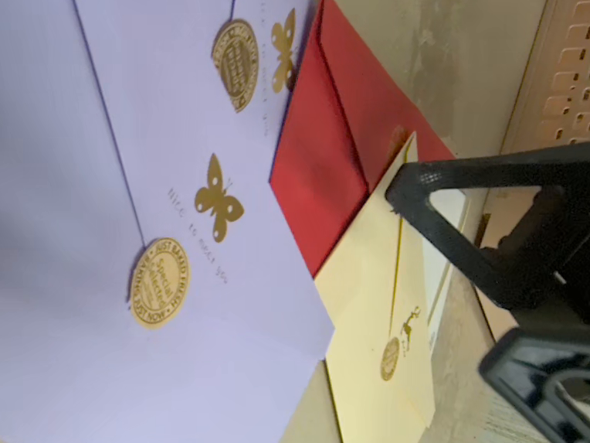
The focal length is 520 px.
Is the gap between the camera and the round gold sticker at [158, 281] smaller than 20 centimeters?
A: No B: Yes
B
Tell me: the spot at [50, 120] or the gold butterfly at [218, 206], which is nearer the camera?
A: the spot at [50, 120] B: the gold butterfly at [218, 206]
A
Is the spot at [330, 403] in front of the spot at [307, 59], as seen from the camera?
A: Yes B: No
B
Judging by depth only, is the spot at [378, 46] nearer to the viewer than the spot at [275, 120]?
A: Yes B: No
B
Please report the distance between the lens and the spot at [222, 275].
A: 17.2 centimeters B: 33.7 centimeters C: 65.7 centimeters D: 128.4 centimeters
A
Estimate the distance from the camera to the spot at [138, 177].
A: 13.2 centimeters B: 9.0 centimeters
A
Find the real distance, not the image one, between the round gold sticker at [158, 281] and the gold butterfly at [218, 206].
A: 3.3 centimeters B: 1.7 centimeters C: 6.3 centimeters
A
